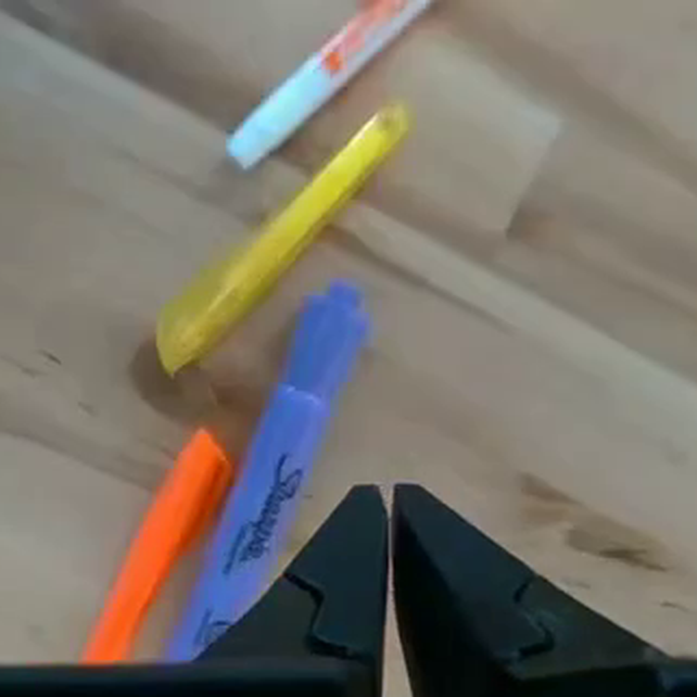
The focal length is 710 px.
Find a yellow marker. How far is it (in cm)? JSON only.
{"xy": [279, 239], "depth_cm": 18.3}
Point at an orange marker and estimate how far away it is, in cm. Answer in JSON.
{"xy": [157, 550], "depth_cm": 19.3}
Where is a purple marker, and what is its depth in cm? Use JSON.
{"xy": [276, 465], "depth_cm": 18.6}
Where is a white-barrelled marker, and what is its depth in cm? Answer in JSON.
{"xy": [328, 74], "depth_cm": 17.8}
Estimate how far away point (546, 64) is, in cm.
18.4
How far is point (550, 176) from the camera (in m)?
0.189
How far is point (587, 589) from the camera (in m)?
0.209
